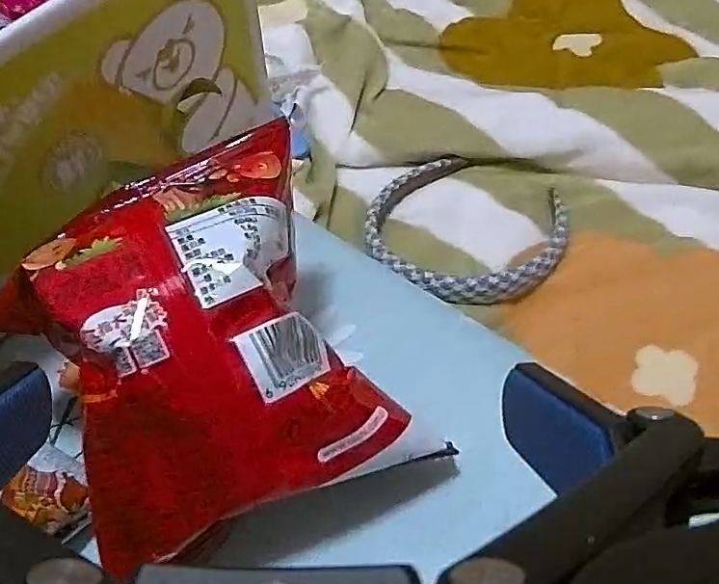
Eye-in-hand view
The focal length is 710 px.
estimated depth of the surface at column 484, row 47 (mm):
686
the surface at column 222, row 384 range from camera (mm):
173
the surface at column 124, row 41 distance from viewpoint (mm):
225
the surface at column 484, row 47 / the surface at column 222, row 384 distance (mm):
600
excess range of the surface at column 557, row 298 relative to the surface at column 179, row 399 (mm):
316
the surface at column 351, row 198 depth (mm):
573
